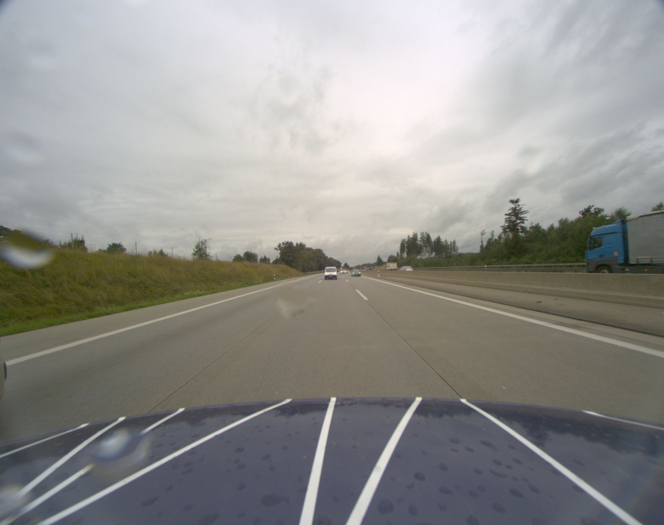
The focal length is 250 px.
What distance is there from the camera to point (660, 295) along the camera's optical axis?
6.60 meters

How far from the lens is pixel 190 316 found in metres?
9.79

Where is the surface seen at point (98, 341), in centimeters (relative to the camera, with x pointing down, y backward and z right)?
(203, -644, -597)

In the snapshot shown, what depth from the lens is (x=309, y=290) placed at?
1965 centimetres

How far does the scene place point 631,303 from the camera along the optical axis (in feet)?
23.6

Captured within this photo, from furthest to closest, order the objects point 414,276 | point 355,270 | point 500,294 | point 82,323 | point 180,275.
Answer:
1. point 355,270
2. point 414,276
3. point 180,275
4. point 500,294
5. point 82,323

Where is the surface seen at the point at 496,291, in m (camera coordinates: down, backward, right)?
(1.54, -12.99, 8.51)

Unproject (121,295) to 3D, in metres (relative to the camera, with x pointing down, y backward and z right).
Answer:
(1.99, -15.16, -12.62)

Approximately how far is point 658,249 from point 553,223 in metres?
64.2

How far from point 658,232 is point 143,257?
35.5 m

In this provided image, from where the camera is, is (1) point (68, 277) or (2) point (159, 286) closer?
(1) point (68, 277)

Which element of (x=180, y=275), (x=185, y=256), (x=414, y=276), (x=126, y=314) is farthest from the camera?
(x=185, y=256)

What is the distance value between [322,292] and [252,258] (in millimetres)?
39027

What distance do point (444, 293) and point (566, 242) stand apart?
185ft

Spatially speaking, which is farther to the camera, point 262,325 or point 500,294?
point 500,294

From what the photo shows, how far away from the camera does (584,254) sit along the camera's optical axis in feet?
168

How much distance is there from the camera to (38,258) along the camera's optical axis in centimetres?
1402

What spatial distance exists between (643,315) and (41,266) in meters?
24.8

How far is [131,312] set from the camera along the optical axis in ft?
36.4

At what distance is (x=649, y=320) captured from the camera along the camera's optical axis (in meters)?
6.25

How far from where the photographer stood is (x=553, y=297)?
979cm

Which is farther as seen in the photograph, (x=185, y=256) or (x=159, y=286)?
(x=185, y=256)

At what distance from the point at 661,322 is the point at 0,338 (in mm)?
11779
